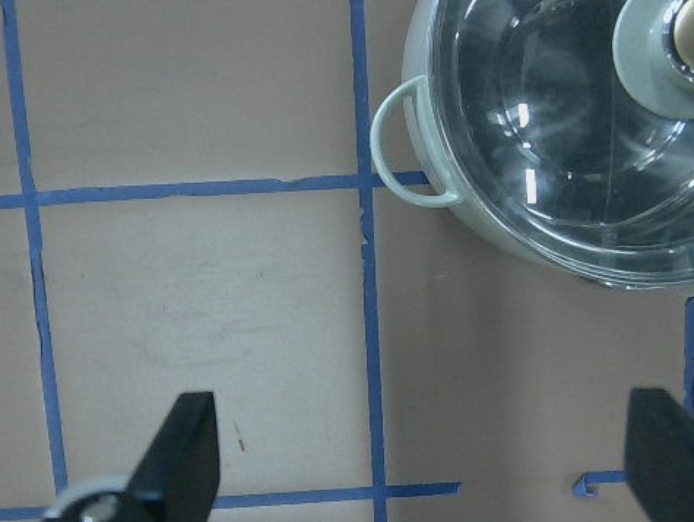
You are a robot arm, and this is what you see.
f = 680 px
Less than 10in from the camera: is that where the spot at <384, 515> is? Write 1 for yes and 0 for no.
0
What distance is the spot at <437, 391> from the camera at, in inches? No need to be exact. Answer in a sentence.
The distance between the camera and the spot at <437, 391> comes out to 20in.
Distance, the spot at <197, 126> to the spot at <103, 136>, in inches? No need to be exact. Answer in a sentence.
The spot at <197, 126> and the spot at <103, 136> are 3in apart.
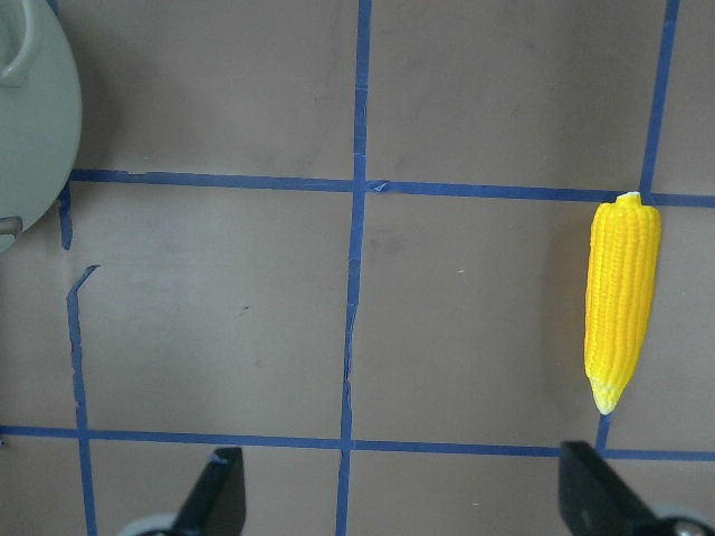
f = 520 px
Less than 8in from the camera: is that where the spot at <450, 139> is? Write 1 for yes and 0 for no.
0
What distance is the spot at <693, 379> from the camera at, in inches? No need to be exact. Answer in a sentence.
The distance between the camera and the spot at <693, 379> comes out to 18in.
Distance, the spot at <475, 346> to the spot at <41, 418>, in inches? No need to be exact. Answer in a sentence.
The spot at <475, 346> and the spot at <41, 418> are 16in apart.
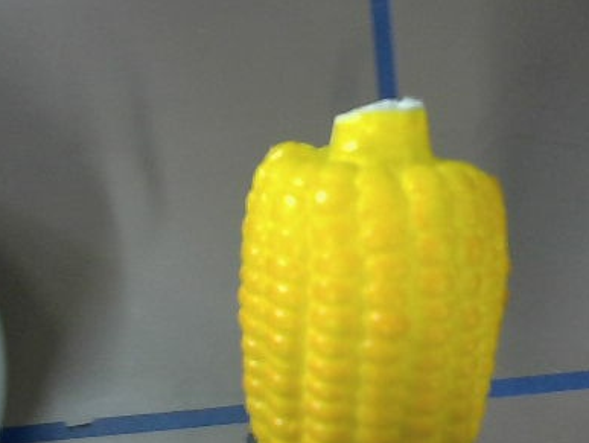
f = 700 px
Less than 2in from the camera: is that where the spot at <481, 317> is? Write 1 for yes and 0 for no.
0
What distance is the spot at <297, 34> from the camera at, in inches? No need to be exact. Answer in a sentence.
The distance between the camera and the spot at <297, 34> comes out to 14in.
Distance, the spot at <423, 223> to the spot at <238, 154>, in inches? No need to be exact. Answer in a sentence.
The spot at <423, 223> and the spot at <238, 154> are 10in apart.
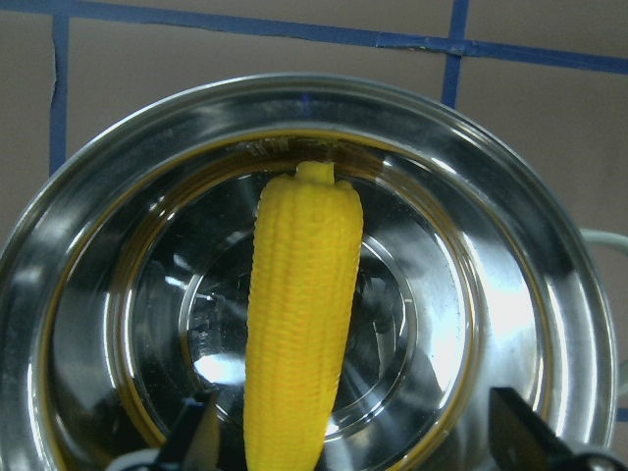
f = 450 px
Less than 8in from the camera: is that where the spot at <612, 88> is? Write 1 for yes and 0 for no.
0
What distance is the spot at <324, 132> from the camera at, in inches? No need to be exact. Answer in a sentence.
The distance between the camera and the spot at <324, 132> comes out to 7in.
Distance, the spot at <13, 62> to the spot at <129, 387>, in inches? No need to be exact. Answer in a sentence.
The spot at <13, 62> and the spot at <129, 387> are 8in apart.
